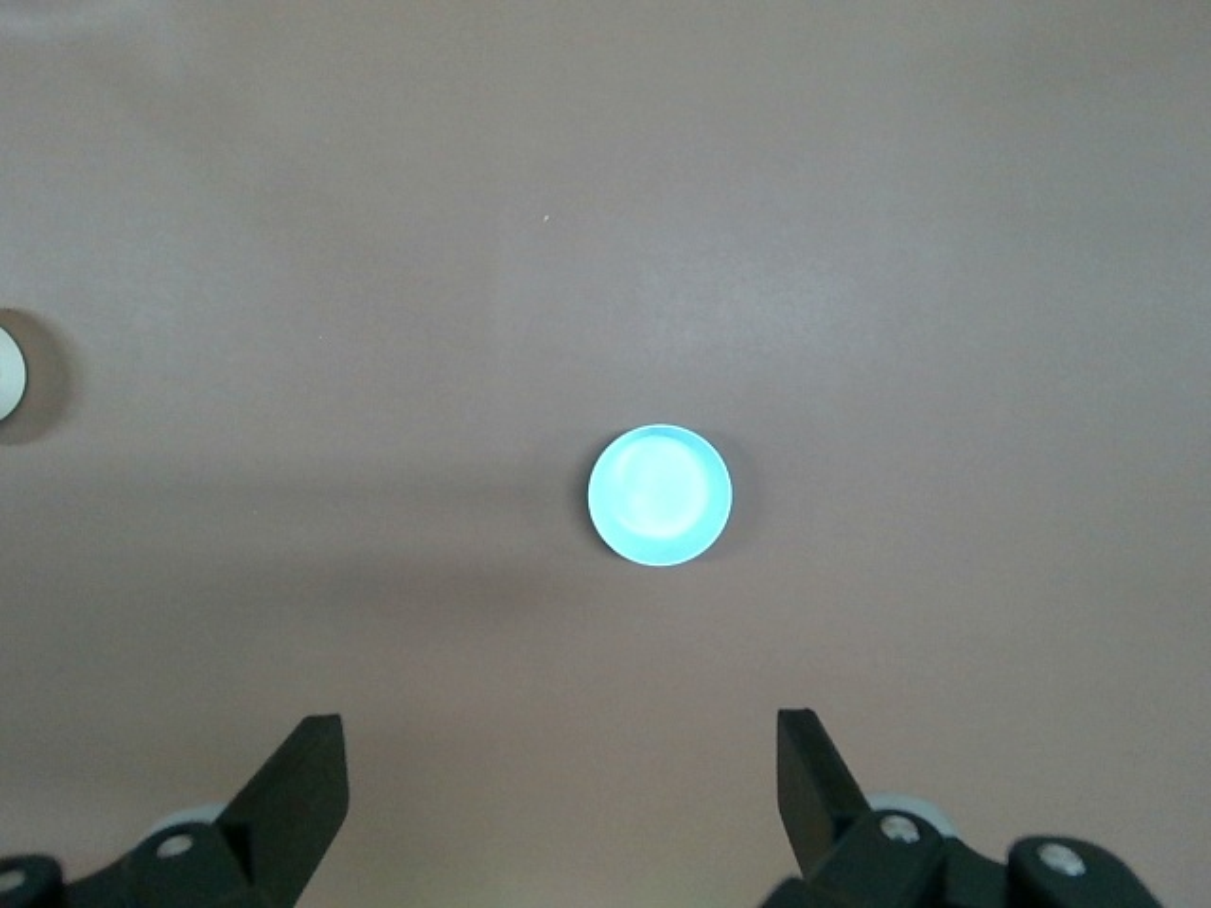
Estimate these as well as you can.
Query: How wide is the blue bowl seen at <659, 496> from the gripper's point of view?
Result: Best guess: 125 millimetres.
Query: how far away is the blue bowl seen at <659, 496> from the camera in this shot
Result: Somewhere near 654 millimetres.
